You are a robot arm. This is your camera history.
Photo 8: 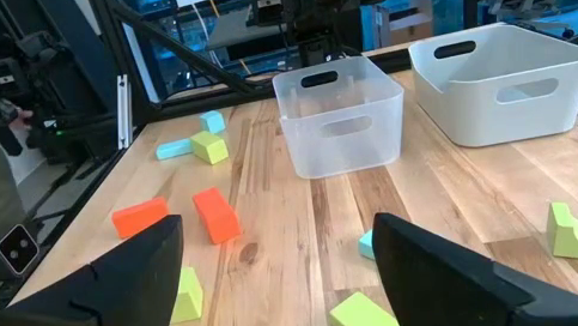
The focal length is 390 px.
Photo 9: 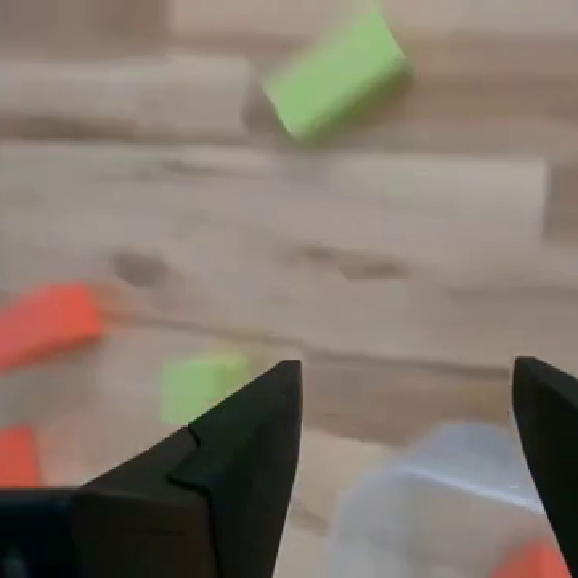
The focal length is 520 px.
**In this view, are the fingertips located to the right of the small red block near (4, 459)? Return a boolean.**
True

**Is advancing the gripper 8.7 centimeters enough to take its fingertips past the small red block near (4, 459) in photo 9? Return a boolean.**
False

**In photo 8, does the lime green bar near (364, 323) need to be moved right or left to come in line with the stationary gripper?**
Left.

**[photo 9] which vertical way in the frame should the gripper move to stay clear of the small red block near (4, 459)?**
Up.

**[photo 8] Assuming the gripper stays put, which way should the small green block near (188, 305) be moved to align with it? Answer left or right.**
Right.

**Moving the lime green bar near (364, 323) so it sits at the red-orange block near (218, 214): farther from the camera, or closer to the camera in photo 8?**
Farther.

